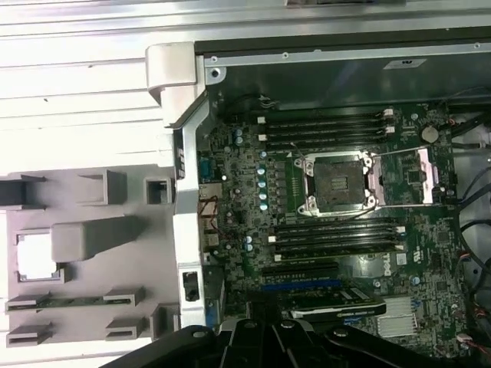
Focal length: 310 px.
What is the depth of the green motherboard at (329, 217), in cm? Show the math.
Actual size ≈ 23.2 cm
Endpoints: (325, 109), (334, 319)
Size in pixels = √((334 - 325)² + (319 - 109)²) = 210 px
Distance from the camera = focal length · actual size / size in pixels = 310 · 23.2 / 210 = 34.2 cm
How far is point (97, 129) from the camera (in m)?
0.376
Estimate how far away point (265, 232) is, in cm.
35.7
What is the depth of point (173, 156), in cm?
22.4
